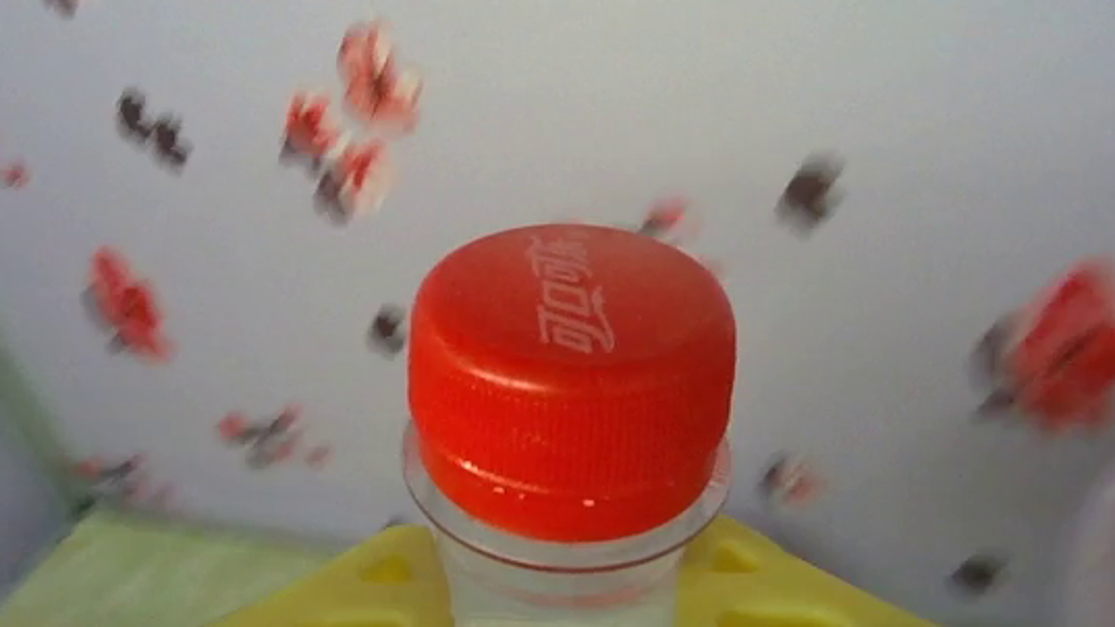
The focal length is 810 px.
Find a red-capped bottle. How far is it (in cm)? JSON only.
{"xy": [569, 387], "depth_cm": 6.8}
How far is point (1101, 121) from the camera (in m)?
0.401
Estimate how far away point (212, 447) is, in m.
0.784
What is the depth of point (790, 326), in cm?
51.8
